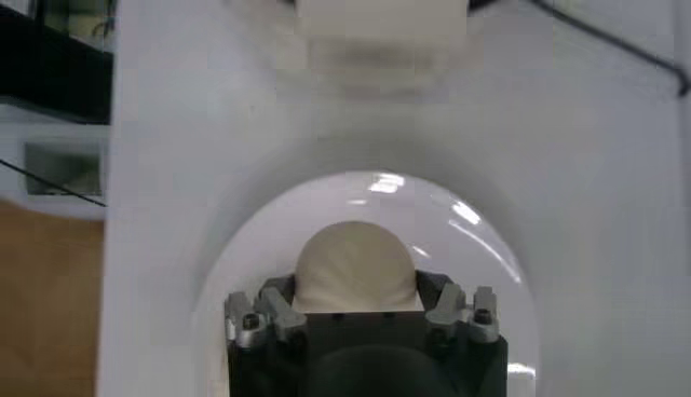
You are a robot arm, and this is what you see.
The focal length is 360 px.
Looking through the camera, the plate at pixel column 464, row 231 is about 0.342 metres away.
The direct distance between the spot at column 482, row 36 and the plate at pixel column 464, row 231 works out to 0.213 metres.
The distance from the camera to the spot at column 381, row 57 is 0.367 metres.
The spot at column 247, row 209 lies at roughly 0.347 metres from the camera.
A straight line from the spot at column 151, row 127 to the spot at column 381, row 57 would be 0.241 metres long.
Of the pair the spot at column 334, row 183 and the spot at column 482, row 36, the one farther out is the spot at column 482, row 36.
